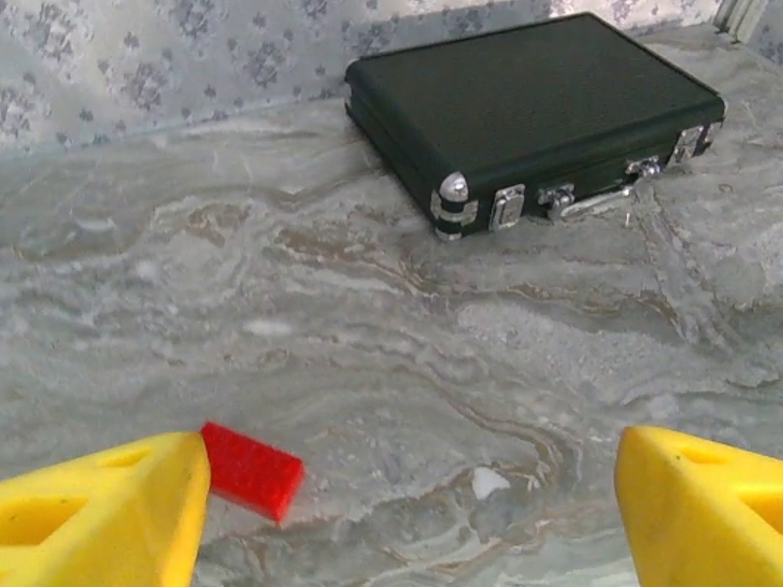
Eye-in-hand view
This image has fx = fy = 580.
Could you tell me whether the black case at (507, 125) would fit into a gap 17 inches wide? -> yes
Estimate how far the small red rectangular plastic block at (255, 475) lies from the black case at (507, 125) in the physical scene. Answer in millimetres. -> 318 millimetres
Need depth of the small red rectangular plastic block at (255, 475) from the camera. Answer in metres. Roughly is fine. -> 0.32 metres
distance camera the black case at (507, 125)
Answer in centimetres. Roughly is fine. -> 47 centimetres
